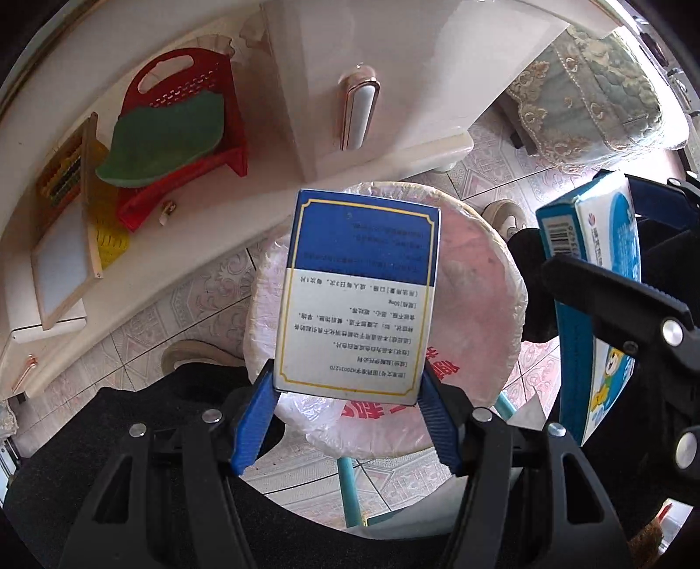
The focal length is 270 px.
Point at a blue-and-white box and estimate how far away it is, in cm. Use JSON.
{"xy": [359, 293], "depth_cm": 10.3}
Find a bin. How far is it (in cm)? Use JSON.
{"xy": [503, 306], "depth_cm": 23.2}
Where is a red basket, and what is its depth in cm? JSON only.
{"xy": [235, 120], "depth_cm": 27.5}
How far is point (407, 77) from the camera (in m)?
0.164
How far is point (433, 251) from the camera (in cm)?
10.3
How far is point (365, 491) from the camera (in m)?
0.480
